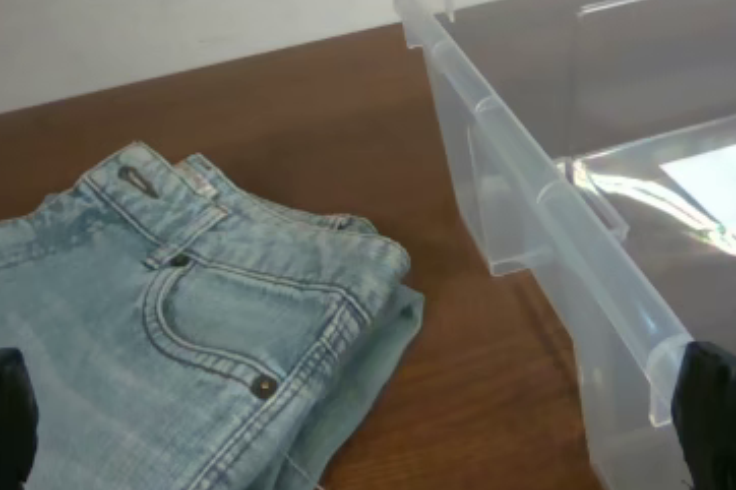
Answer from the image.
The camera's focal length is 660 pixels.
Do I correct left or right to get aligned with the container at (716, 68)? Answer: Measured against the claw, the container at (716, 68) lies right.
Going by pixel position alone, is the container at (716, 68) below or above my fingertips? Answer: In the 2D image, the container at (716, 68) is above the fingertips.
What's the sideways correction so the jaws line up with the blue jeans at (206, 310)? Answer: The lateral move that lines the hand up with the blue jeans at (206, 310) is 2.8 in to the left.
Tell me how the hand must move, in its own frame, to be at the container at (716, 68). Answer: Using the gripper's own axes, the move from the fingertips to the container at (716, 68) is 8.3 in to the right, 2.2 in down and 11.8 in forward.
